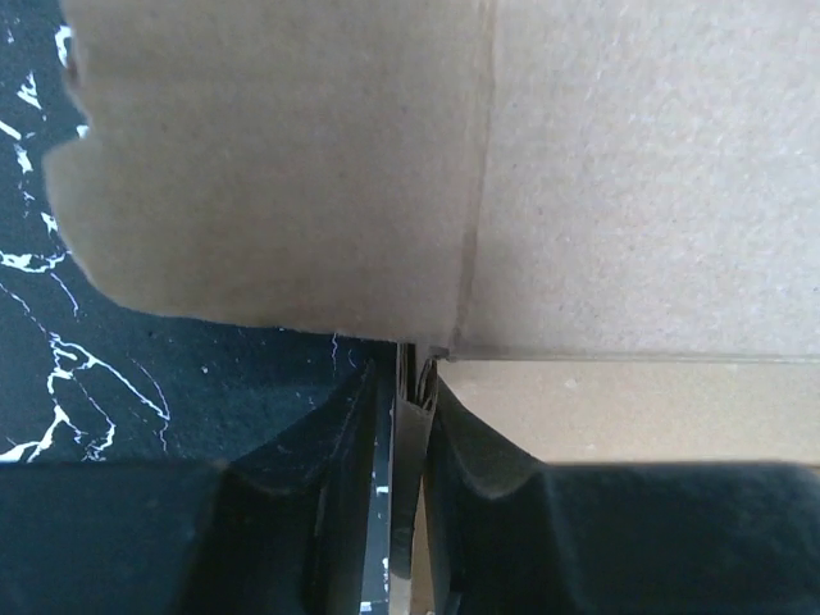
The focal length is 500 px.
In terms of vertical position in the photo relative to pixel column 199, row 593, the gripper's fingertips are further up.
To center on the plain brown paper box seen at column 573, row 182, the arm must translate right.
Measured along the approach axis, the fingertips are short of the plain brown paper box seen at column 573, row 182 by 1.6 cm.
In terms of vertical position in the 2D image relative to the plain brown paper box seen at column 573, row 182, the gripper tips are further down.
